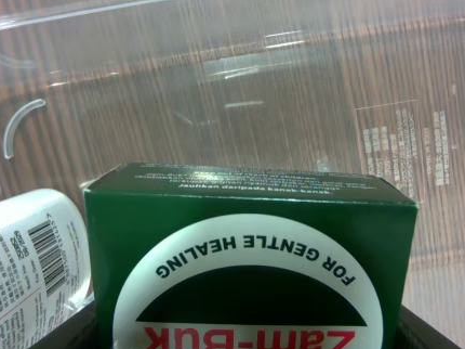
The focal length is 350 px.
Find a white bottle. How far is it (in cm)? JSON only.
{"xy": [1, 270], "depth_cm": 11.0}
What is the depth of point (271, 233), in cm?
6.7
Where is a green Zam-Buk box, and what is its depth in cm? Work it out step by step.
Location: (251, 258)
Edges: (92, 266), (406, 269)
Apparent span = sqrt((406 - 92)**2 + (269 - 266)**2) = 314 px
True span ~ 6.3 cm
Depth = focal length * true span / apparent span = 350 * 6.3 / 314 = 7.0 cm
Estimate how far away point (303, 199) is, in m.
0.07
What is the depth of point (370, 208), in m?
0.07
